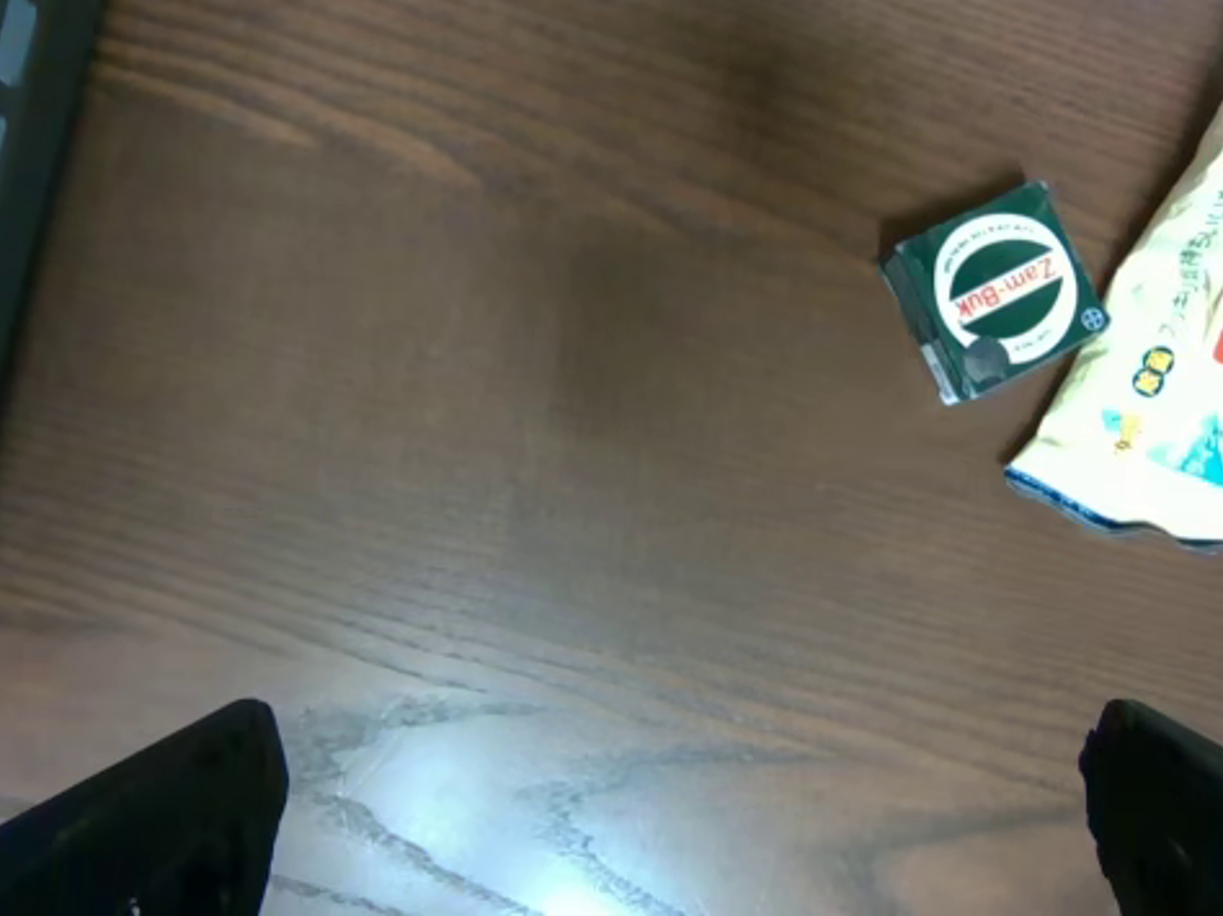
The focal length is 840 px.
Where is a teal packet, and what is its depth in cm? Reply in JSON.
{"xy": [989, 279], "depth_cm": 30.4}
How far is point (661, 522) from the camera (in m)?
0.309
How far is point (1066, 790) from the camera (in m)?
0.324
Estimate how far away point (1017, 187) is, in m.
0.335
